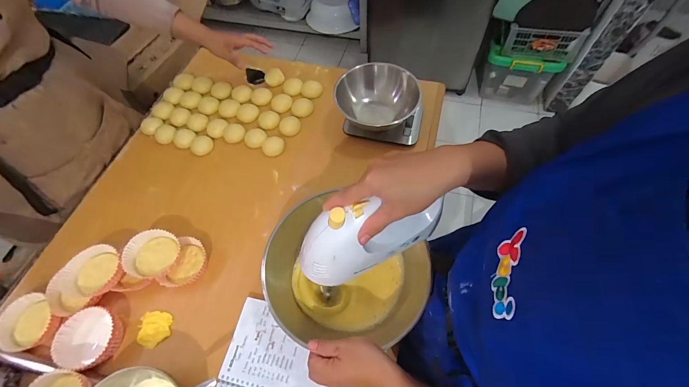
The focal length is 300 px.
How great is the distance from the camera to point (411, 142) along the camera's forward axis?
0.687 meters

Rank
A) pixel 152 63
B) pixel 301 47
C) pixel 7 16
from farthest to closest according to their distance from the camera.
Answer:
pixel 301 47 → pixel 152 63 → pixel 7 16

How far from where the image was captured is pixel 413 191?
317 millimetres

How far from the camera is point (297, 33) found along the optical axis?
206.0 centimetres

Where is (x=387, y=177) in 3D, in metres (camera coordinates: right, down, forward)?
(0.044, -0.017, 0.315)

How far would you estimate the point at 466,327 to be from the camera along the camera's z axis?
0.302 meters

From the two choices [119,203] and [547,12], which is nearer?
[119,203]

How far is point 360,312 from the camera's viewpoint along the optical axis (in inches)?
20.44

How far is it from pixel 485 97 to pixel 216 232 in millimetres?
1646

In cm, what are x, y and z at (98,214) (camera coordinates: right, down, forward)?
(-51.6, 4.3, 63.9)

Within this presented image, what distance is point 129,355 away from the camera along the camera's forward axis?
52.5 centimetres

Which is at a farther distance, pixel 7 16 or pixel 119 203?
pixel 119 203

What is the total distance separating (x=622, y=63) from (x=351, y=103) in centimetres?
178.9

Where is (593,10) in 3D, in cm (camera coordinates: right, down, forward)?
(103.6, -76.3, 126.9)

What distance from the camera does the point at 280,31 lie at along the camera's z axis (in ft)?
6.959

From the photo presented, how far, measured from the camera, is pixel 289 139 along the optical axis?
72.5 centimetres

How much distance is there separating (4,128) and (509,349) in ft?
2.674

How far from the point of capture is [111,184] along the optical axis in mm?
673

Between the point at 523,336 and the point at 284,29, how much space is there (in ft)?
7.566

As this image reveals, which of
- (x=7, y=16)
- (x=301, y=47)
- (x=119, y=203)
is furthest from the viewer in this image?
(x=301, y=47)

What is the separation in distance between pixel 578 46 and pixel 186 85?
1.645 metres

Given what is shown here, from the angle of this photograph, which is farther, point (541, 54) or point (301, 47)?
point (301, 47)

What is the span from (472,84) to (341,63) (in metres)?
0.836
